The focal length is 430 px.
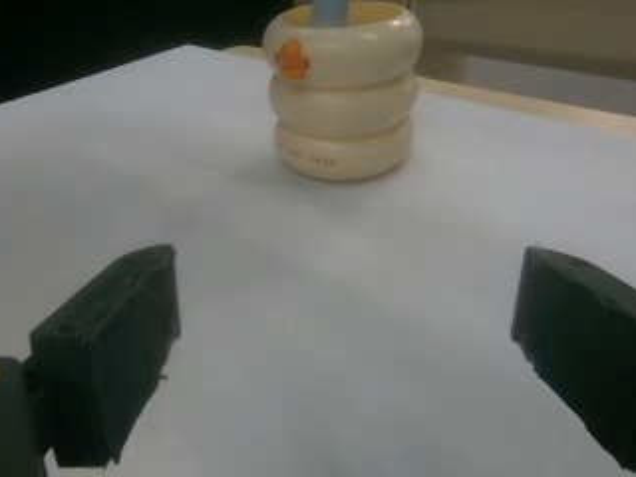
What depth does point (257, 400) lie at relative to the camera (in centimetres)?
17.9

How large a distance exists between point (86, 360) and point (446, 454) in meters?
0.142

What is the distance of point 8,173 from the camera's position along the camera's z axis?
0.334 m

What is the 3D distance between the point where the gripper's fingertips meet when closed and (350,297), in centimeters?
11.3

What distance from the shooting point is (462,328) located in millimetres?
204

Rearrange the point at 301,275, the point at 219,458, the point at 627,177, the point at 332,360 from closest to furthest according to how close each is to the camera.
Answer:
1. the point at 219,458
2. the point at 332,360
3. the point at 301,275
4. the point at 627,177

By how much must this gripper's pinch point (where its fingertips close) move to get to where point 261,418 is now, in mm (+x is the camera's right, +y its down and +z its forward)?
(-28, 66, 60)

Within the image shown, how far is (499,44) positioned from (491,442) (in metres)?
1.675

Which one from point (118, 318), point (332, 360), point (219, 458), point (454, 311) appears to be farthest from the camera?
point (454, 311)

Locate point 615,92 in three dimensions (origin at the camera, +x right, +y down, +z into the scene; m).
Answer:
(0.959, -0.473, 1.414)

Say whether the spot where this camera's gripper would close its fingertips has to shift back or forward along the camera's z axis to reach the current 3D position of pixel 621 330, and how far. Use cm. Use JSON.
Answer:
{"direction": "back", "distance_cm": 3.9}

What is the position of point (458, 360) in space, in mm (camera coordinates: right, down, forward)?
(61, 54, 191)

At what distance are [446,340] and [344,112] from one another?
15.2cm

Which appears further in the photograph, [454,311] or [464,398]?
[454,311]

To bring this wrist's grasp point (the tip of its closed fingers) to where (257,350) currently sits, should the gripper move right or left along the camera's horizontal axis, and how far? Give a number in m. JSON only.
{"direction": "left", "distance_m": 0.033}

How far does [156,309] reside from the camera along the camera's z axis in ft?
0.265

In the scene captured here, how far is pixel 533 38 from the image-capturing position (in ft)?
4.807

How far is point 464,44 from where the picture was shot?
1.614m

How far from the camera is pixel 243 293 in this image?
0.744 feet

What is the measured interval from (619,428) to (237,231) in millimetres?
222

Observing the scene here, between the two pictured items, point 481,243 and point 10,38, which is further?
point 10,38

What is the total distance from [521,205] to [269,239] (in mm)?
162

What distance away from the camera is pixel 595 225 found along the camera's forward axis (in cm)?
26.1

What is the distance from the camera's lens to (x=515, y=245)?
250mm

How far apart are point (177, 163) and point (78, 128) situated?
0.136 metres

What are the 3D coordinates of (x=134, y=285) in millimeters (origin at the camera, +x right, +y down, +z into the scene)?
(-32, 8, 75)
